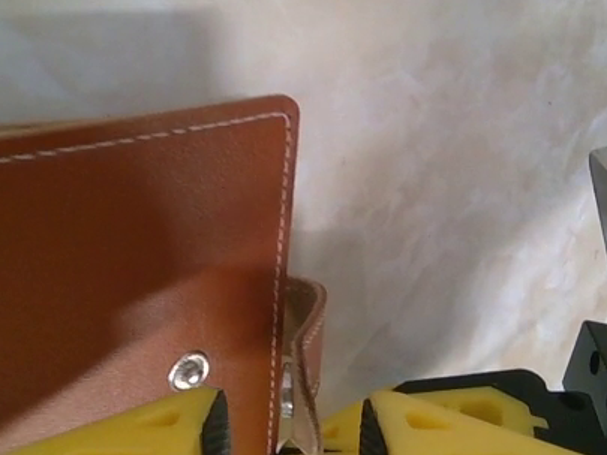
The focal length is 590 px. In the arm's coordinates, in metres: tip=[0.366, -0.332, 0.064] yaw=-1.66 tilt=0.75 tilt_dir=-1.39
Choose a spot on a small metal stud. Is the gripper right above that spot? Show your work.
Small metal stud: pixel (188, 368)
Where the gripper would land: (171, 331)
Error right in the picture ≈ 0.004 m
Error up in the picture ≈ -0.011 m
Picture right, in the arm's axes = (cos(yaw), sin(yaw)) = (cos(-1.66), sin(-1.66)) = (-0.089, -0.996)
Picture up, in the arm's axes = (-sin(yaw), cos(yaw)) = (0.996, -0.089)
Move = error right × picture right + error up × picture up = 0.004 × (-0.089, -0.996) + (-0.011) × (0.996, -0.089) = (-0.011, -0.003) m
Goal = tip + move = (0.366, -0.332) + (-0.011, -0.003) = (0.355, -0.335) m
Distance to move = √((-0.011)² + (-0.003)²) = 0.011 m
Lined up (within 0.02 m)? 0.011 < 0.02, so yes
